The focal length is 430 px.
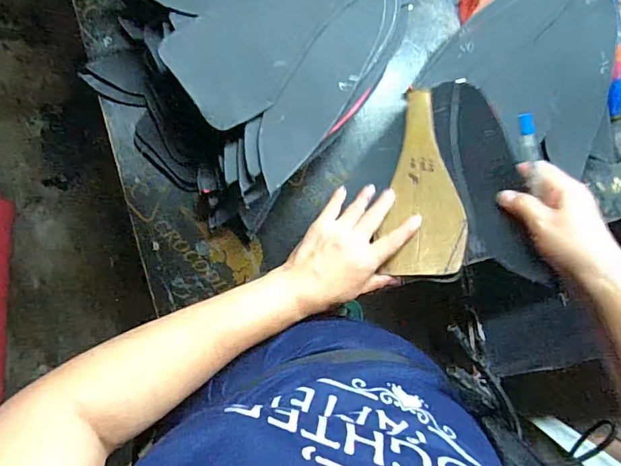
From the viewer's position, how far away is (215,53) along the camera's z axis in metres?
0.39

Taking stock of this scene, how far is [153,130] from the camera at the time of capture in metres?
0.46

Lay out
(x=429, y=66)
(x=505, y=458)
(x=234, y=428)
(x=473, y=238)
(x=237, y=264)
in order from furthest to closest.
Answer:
(x=429, y=66) → (x=237, y=264) → (x=473, y=238) → (x=505, y=458) → (x=234, y=428)

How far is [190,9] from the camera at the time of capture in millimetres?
383

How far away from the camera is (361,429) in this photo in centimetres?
25.3

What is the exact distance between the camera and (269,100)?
397 mm

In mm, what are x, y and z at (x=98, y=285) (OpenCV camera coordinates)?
(-582, 145, 1185)

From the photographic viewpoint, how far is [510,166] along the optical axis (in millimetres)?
413

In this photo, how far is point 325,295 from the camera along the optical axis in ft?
1.35

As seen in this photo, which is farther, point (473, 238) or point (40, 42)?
point (40, 42)

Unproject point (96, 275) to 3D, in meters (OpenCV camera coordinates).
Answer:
(-0.588, 0.118, 1.185)

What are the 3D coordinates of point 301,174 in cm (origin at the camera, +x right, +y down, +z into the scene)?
(-1.0, -6.7, 49.8)

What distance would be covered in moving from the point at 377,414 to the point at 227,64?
0.32 m

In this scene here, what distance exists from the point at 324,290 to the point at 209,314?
0.360ft

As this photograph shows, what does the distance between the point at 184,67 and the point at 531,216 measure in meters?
0.33

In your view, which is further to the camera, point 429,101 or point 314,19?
point 429,101

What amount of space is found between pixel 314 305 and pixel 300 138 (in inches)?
6.22

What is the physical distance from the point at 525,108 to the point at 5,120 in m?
1.22

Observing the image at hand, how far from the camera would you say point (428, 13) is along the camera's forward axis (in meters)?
0.54

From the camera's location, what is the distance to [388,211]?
0.47 metres

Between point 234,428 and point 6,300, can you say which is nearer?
point 234,428

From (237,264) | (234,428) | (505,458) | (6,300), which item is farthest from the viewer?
(6,300)

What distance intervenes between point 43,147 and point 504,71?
113.6cm
